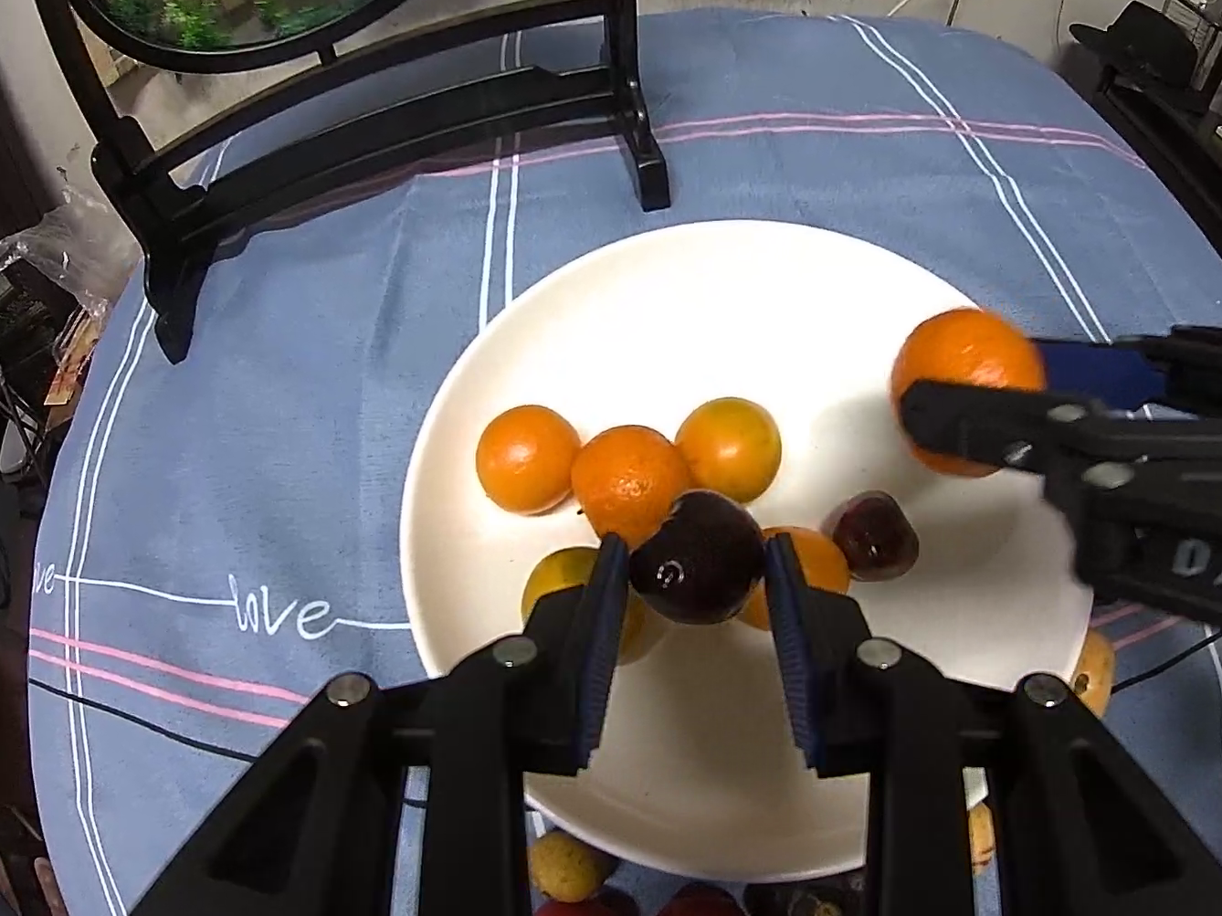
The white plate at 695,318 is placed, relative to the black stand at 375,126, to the right in this shot.
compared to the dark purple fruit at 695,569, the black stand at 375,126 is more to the left in this shot.
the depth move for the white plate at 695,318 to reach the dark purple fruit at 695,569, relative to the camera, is closer
